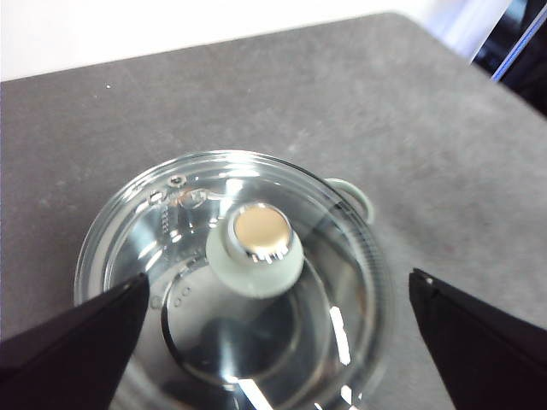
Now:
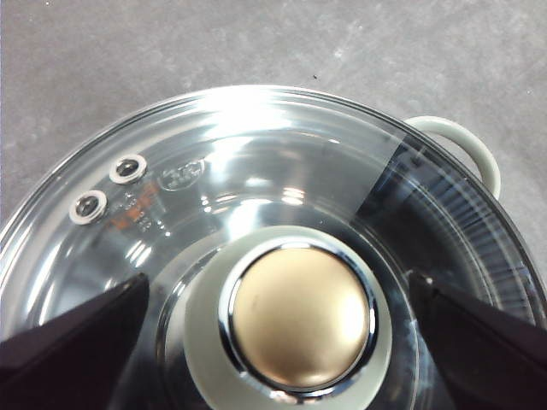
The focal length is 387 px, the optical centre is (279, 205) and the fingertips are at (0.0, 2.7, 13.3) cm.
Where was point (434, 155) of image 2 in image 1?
[336, 197]
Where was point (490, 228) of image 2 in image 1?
[364, 237]
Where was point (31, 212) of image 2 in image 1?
[122, 197]
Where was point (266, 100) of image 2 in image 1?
[247, 159]
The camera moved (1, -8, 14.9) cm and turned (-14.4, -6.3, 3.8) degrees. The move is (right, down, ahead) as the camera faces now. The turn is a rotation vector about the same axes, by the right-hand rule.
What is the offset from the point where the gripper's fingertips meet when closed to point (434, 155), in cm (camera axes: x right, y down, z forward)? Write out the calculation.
In image 1: (336, 197)
Lens distortion: small
Corrected for the turn = (336, 197) rotated by (14.4, 6.3, -3.8) degrees = (380, 90)
Parallax in y = 90 - 155 = -65 px
Pixels from centre = 90 - 205 = -115 px
Depth = (focal length * move down - pixels from centre * move ahead) / parallax = (387 * (-8) - (-115) * 14.9) / (-65) = (-3096 - (-1713.5)) / (-65) = -1382.5 / (-65) = 21.3 cm
Right of the camera = (x - centre x) * depth / focal length = (434 - 279) * 21.3 / 387 = 8.5 cm
Down from the camera = (y - centre y) * depth / focal length = (155 - 205) * 21.3 / 387 = -2.8 cm
From the fingertips = (right, down, depth) - fingertips = (8.5, -2.8, 21.3) - (0.0, 2.7, 13.3) = (8.5, -5.5, 8.0) cm
Between the fingers? no
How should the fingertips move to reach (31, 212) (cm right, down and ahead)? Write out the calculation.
In image 1: (122, 197)
Lens distortion: small
Corrected for the turn = (122, 197) rotated by (14.4, 6.3, -3.8) degrees = (162, 108)
Parallax in x = 162 - 31 = 131 px
Pixels from centre = 162 - 279 = -117 px
Depth = (focal length * move right - pixels from centre * move ahead) / parallax = (387 * 1 - (-117) * 14.9) / 131 = (387 - (-1743.3)) / 131 = 2130.3 / 131 = 16.3 cm
Right of the camera = (x - centre x) * depth / focal length = (31 - 279) * 16.3 / 387 = -10.4 cm
Down from the camera = (y - centre y) * depth / focal length = (212 - 205) * 16.3 / 387 = 0.3 cm
From the fingertips = (right, down, depth) - fingertips = (-10.4, 0.3, 16.3) - (0.0, 2.7, 13.3) = (-10.4, -2.4, 3.0) cm
Between the fingers? no
